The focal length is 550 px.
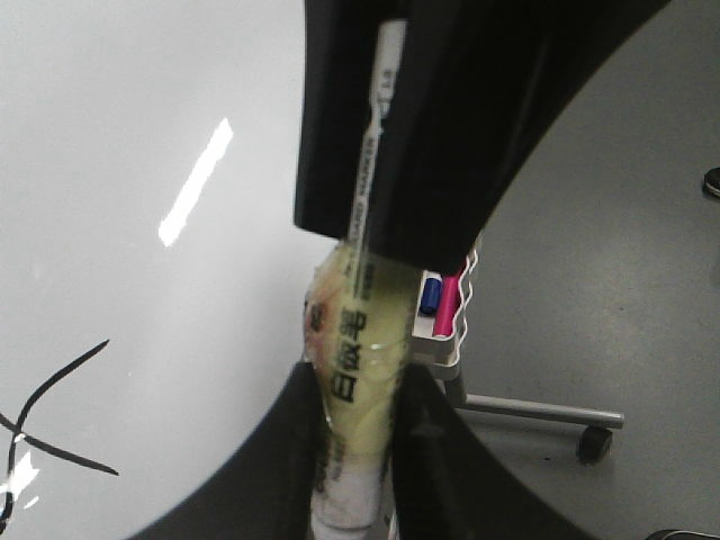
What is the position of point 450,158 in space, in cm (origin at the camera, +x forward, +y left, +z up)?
(7.8, -1.3, 1.3)

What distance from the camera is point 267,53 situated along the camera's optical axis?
1.023 ft

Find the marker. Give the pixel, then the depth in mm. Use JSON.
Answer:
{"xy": [360, 350], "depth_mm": 91}

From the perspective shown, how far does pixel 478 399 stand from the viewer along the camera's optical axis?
1057mm

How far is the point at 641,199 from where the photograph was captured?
130.3cm

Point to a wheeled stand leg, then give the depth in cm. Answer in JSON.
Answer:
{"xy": [540, 411], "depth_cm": 102.3}

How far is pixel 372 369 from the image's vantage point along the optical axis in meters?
0.092

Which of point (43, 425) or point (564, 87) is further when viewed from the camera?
point (43, 425)

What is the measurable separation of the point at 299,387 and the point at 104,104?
197mm

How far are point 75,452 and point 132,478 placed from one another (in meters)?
0.022

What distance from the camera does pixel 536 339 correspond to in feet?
3.724

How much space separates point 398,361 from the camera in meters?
0.093

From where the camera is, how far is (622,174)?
1363 millimetres

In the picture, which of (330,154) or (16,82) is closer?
(330,154)

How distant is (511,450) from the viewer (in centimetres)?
101.4

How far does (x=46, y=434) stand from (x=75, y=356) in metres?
0.028

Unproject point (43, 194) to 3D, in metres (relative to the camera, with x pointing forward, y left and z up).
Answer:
(0.219, 0.124, 0.021)

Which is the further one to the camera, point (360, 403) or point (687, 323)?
point (687, 323)

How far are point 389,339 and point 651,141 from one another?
153.6 cm
